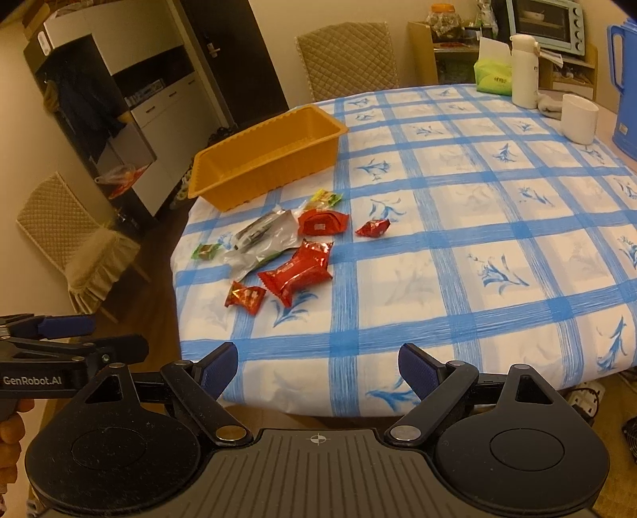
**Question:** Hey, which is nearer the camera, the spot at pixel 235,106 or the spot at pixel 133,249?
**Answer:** spot at pixel 133,249

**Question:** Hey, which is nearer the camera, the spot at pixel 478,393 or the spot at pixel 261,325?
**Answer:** spot at pixel 478,393

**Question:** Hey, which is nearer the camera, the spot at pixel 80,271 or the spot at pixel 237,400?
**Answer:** spot at pixel 237,400

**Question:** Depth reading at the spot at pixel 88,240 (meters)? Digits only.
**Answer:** 1.49

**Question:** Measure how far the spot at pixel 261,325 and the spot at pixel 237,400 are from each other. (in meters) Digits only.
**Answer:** 0.09

